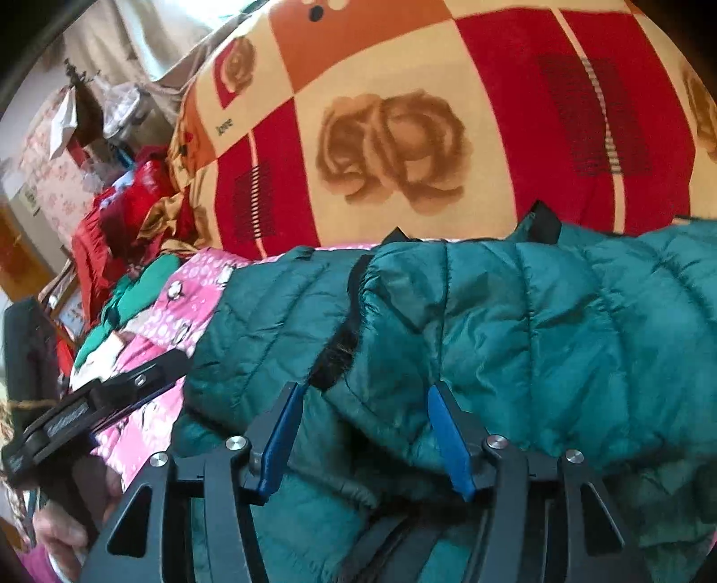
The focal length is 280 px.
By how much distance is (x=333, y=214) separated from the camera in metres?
0.350

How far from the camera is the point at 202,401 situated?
0.632 feet

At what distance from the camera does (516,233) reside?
0.206 metres

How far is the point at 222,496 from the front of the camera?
52 millimetres

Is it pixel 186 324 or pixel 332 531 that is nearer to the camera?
pixel 332 531

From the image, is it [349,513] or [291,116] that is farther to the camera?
[291,116]

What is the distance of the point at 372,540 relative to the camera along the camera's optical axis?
105 millimetres

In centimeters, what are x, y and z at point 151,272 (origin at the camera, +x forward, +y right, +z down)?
(47.1, -45.7, -9.9)

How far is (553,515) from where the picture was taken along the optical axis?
0.158ft

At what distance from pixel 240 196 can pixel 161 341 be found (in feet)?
0.982

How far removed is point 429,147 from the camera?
0.253m

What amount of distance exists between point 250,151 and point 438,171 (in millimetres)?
354

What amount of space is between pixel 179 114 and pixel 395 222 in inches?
25.98

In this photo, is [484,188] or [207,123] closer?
[484,188]

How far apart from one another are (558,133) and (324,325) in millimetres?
286

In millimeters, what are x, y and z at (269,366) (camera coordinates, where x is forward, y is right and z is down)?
(179, -62, 33)

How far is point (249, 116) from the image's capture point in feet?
1.215

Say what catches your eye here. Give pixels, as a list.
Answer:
- green quilted jacket (516, 323)
